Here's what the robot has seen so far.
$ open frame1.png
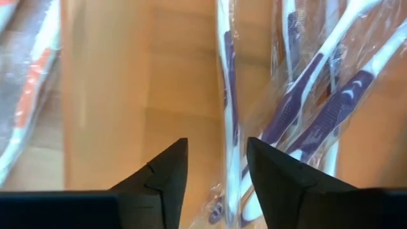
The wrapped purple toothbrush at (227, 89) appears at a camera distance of 4.9 inches.
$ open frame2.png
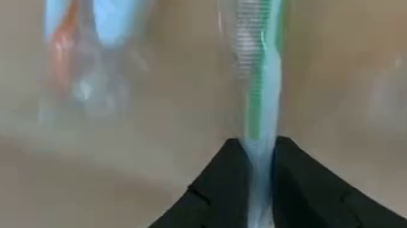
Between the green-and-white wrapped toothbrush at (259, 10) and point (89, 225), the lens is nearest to the green-and-white wrapped toothbrush at (259, 10).
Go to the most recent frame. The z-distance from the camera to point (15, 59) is 5.1 inches.
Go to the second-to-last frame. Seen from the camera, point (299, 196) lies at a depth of 2.4 inches.
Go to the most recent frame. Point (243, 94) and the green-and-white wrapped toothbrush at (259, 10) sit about 0.9 inches from each other.
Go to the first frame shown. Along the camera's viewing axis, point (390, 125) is 5.1 inches out.
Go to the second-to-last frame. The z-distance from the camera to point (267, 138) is 4.9 inches.
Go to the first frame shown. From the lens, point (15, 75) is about 5.0 inches away.
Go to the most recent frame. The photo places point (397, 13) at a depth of 3.7 inches.
